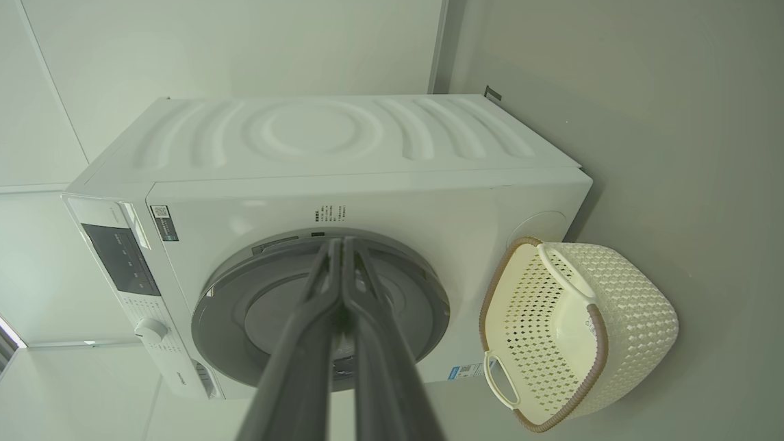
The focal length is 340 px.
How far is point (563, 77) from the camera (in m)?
0.61
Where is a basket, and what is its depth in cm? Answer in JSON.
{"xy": [635, 316], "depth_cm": 39.9}
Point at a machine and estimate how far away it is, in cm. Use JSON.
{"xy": [334, 157], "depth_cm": 54.5}
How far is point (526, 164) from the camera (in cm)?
55.2
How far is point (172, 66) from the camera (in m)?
0.93
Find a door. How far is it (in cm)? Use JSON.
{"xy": [224, 316], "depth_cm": 56.9}
